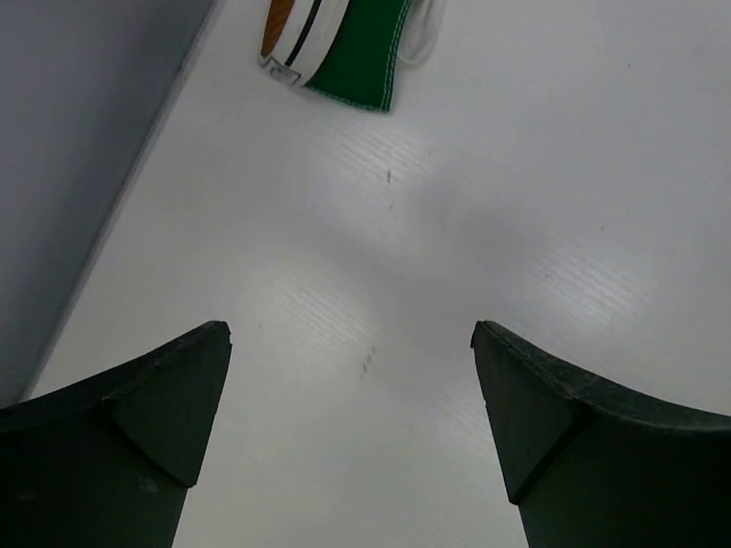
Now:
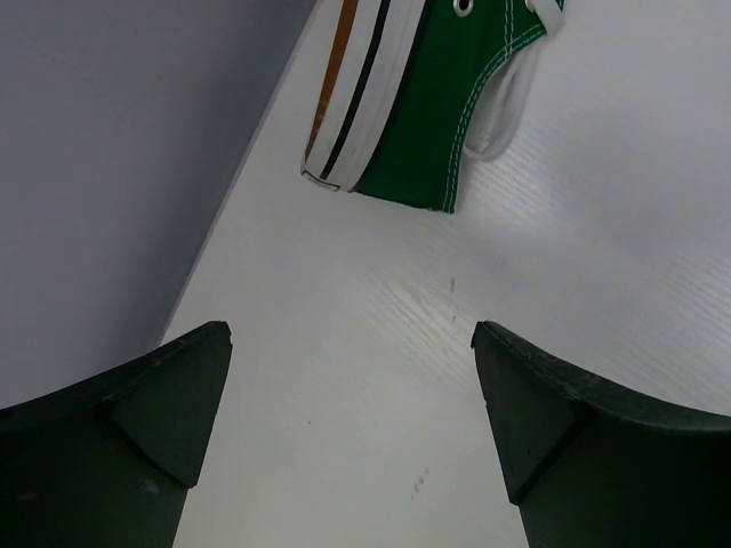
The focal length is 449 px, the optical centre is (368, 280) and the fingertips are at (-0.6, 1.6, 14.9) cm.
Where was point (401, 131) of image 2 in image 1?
[354, 23]
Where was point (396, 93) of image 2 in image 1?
out of view
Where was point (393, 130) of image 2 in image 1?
[349, 20]
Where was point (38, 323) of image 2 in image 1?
out of view
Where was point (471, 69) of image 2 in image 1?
out of view
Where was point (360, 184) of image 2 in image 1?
[316, 76]
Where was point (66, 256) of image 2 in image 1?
out of view
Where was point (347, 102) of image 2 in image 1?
out of view
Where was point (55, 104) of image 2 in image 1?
out of view
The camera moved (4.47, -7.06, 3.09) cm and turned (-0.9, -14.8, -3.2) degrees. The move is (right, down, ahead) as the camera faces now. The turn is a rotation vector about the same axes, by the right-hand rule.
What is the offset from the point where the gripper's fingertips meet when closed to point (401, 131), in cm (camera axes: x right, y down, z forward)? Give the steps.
Same point in image 1: (354, 23)
Lens distortion: small
Without the rotation = (354, 23) rotated by (0.9, 14.8, 3.2) degrees = (488, 8)
Parallax in y = 8 - 131 = -123 px
Pixels from centre = 8 - 280 = -272 px
Depth = (focal length · move down - pixels from centre · move ahead) / parallax = (449 · (-7.06) - (-272) · 3.09) / (-123) = (-3169.94 - (-840.48)) / (-123) = -2329.46 / (-123) = 18.9 cm
Right of the camera = (x - centre x) · depth / focal length = (401 - 368) · 18.9 / 449 = 1.4 cm
Down from the camera = (y - centre y) · depth / focal length = (131 - 280) · 18.9 / 449 = -6.3 cm
Offset = (right, down, depth) - fingertips = (1.4, -6.3, 18.9) - (-0.6, 1.6, 14.9) = (2.0, -7.9, 4.0) cm
Between the fingers? no
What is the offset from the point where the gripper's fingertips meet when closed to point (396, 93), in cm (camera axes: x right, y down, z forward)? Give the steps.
Same point in image 1: out of view, so can't triangulate
Depth by eye ≈ 17.9 cm
Right of the camera = (x - centre x) · depth / focal length = (396 - 368) · 17.9 / 449 = 1.1 cm
Down from the camera = (y - centre y) · depth / focal length = (93 - 280) · 17.9 / 449 = -7.5 cm
Offset = (right, down, depth) - fingertips = (1.1, -7.5, 17.9) - (-0.6, 1.6, 14.9) = (1.7, -9.1, 3.0) cm
Between the fingers? no
